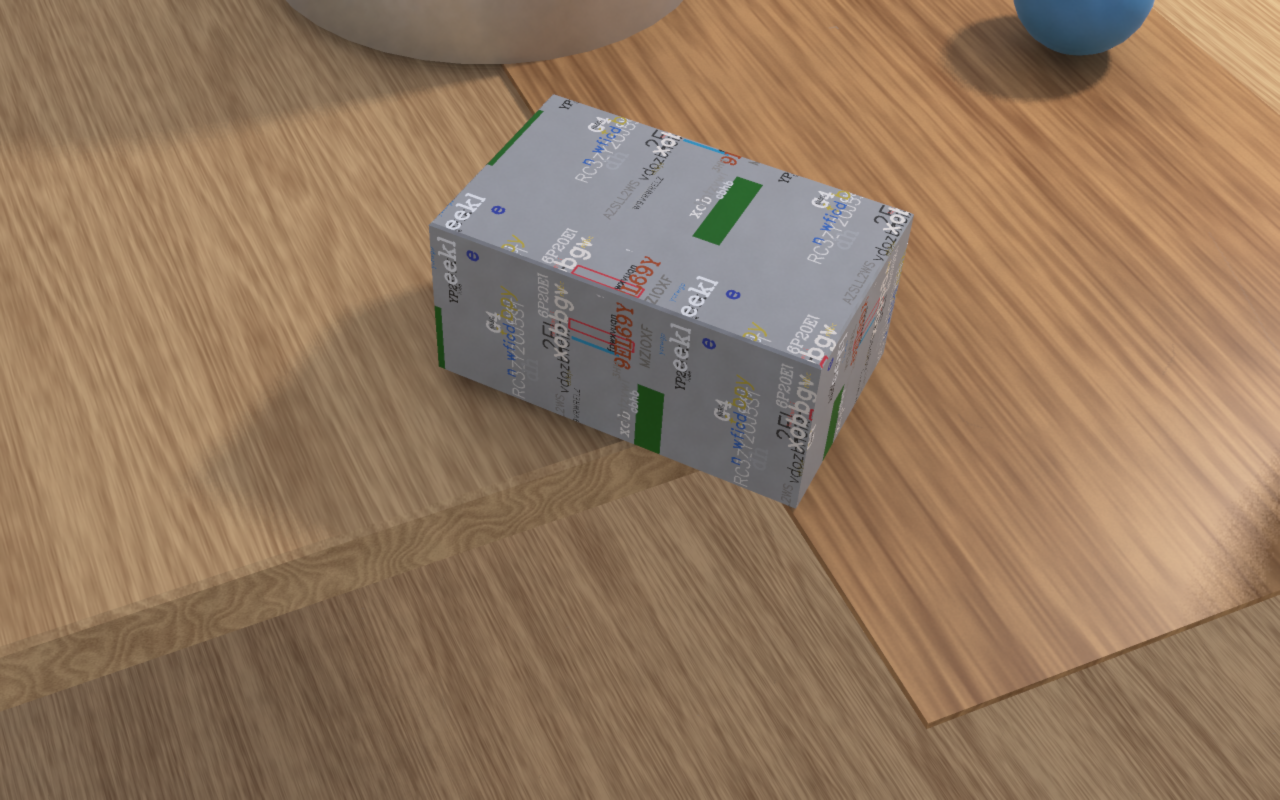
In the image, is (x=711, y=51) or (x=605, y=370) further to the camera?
(x=711, y=51)

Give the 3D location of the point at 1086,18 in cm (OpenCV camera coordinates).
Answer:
(17.4, -14.9, 59.9)

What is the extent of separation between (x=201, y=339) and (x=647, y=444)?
0.499 feet

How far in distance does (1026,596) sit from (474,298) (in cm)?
18.3

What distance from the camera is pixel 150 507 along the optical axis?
1.480ft

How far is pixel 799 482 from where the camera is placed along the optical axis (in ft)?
1.472

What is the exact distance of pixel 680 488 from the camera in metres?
1.602

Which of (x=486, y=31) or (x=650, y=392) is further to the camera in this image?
(x=486, y=31)

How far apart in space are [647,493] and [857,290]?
1167 millimetres

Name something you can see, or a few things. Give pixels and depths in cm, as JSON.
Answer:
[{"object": "box", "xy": [668, 293], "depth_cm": 43.2}]

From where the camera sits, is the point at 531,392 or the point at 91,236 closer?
the point at 531,392

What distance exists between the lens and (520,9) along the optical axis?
0.595 m

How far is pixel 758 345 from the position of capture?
1.378 ft

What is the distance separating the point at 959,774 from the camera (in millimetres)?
1381

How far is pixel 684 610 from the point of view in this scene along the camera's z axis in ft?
4.900

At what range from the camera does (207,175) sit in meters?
0.560

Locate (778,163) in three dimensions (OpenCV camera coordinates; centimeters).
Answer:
(5.2, -8.8, 57.5)

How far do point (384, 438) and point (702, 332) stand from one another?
0.366 feet
